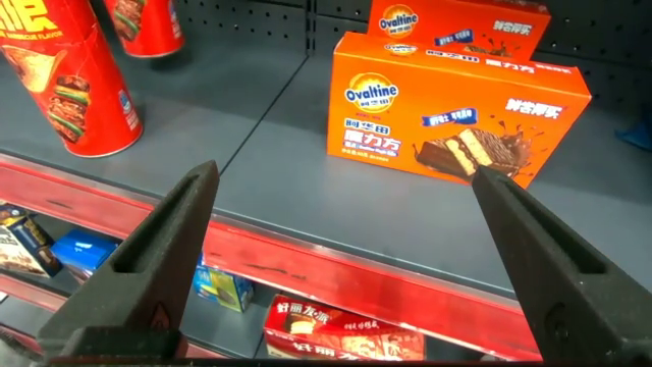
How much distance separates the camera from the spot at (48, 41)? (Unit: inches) 9.0 in
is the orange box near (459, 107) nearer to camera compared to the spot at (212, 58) yes
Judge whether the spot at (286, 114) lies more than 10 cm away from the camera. yes
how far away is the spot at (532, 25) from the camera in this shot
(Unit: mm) 326 mm
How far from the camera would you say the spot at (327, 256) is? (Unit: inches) 9.6 in
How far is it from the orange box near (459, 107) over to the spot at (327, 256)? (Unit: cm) 14.5 cm
